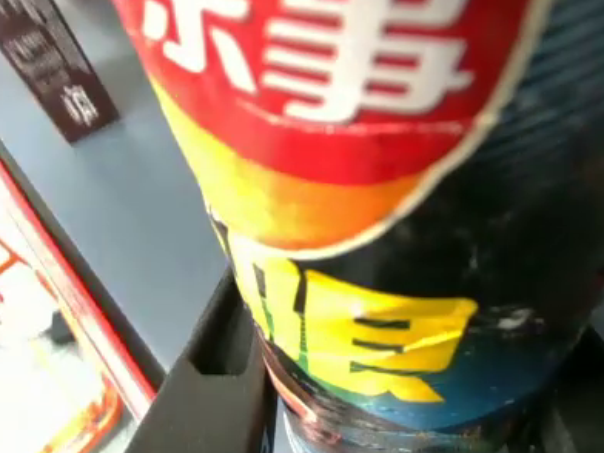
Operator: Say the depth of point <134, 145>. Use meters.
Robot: Depth: 0.416 meters.
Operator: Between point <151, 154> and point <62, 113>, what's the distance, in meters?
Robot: It comes to 0.067 meters.
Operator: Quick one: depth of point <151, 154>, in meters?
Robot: Somewhere near 0.410 meters.
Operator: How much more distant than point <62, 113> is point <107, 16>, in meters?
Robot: About 0.113 meters further away.
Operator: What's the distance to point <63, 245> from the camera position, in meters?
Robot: I'd estimate 0.368 meters.
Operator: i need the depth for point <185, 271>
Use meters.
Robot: It's roughly 0.345 meters from the lens.
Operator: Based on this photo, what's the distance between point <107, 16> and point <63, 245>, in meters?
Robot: About 0.240 meters apart.
